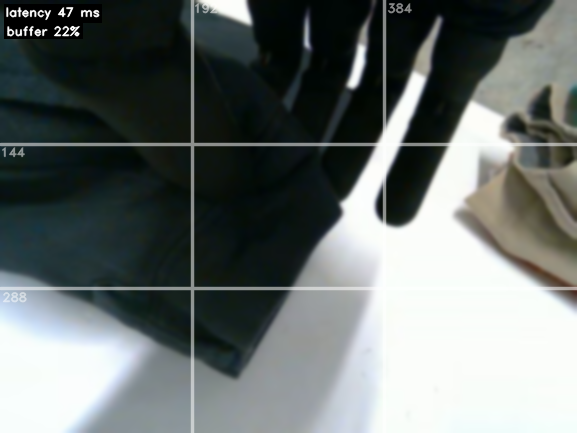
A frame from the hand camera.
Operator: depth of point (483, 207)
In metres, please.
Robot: 0.28 m
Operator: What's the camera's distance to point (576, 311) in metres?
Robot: 0.27 m
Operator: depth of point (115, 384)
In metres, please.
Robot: 0.14 m
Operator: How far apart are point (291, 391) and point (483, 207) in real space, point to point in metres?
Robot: 0.22 m
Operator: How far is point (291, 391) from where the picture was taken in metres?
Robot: 0.16 m
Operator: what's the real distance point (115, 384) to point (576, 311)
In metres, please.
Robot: 0.31 m
